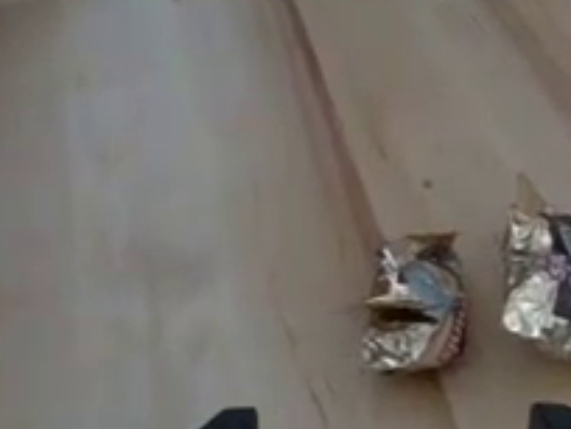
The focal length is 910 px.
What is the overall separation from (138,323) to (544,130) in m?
0.14

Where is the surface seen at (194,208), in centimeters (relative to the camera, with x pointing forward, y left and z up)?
(29.0, 2.9, 0.1)

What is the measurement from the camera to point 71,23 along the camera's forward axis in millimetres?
381

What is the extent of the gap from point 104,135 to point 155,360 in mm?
104

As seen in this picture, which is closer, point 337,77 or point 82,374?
point 82,374

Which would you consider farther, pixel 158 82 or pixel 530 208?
pixel 158 82

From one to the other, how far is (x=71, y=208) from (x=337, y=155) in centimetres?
8.9

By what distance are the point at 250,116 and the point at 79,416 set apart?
0.404ft

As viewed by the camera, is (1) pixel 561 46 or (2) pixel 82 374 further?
(1) pixel 561 46

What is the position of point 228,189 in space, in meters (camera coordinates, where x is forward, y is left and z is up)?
(0.293, 0.018, 0.008)

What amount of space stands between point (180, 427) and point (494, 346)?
8.4 centimetres

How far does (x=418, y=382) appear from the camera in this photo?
0.752 ft

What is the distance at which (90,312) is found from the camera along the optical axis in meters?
0.27

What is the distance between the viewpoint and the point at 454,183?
0.28 metres

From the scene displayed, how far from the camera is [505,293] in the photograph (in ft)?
0.74

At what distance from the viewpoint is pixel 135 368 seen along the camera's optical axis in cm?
25.0

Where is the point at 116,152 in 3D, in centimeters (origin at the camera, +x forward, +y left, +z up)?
(31.7, 5.9, 2.1)

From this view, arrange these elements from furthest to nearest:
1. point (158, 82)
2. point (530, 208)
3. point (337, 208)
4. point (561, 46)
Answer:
point (158, 82)
point (561, 46)
point (337, 208)
point (530, 208)

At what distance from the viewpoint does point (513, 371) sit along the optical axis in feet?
0.74

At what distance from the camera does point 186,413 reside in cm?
23.6

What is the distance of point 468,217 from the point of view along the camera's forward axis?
0.27 meters

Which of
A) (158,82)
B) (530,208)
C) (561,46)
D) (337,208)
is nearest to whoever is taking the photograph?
(530,208)

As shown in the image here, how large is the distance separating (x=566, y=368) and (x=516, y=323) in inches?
0.77
